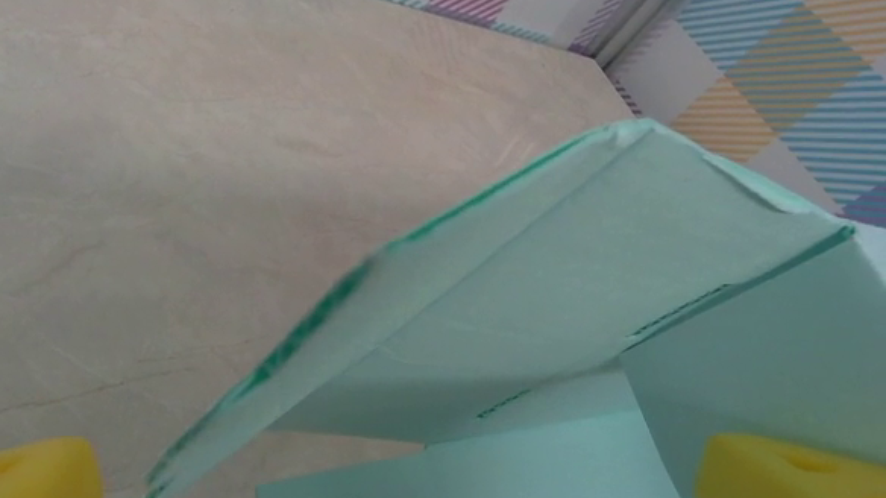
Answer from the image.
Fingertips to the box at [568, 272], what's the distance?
About 41 millimetres.
